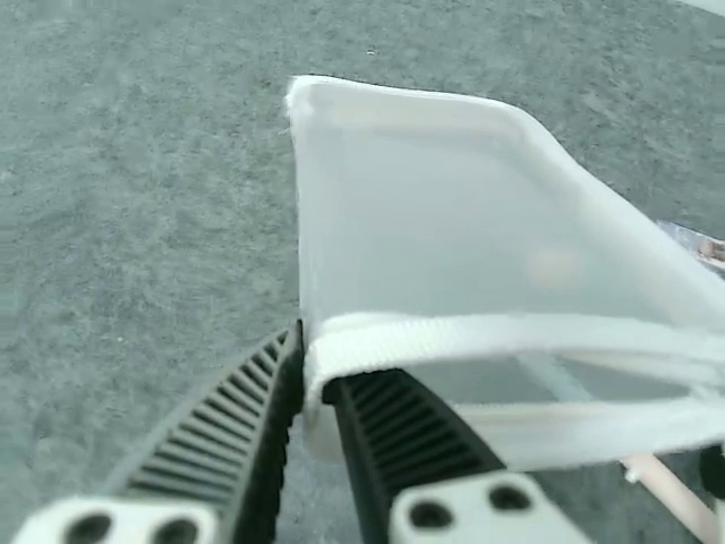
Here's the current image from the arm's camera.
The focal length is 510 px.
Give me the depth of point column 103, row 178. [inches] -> 9.7 inches.
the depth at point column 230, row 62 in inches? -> 11.2 inches.
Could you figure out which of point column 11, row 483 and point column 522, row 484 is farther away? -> Point column 11, row 483.
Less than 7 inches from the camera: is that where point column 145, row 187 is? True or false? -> False.
